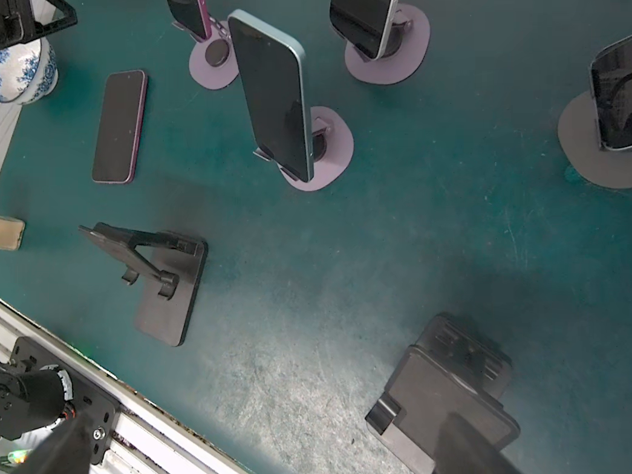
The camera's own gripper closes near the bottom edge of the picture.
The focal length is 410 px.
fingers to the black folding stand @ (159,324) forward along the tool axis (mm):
306
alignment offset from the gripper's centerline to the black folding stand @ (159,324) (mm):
116 left; 236 down
